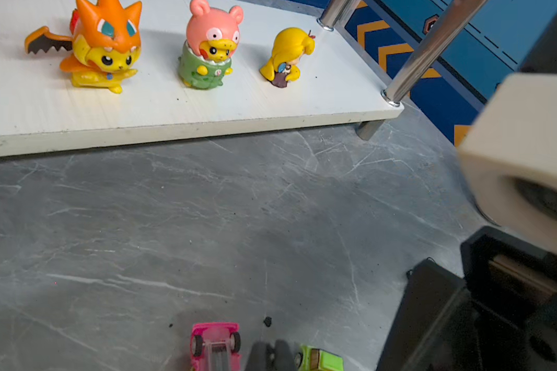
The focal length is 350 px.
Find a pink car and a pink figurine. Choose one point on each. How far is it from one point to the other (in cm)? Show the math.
Pink car: pixel (216, 341), depth: about 21.2 cm
Pink figurine: pixel (212, 28), depth: about 25.9 cm
Offset across the image: about 19.4 cm
Depth offset = 25.9 - 21.2 = 4.7 cm
Straight-line distance = sqrt(offset across the image^2 + depth offset^2) = sqrt(19.4^2 + 4.7^2) = 20.0 cm
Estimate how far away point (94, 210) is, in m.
0.26
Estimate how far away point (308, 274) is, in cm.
31.4
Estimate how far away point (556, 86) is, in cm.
6.2
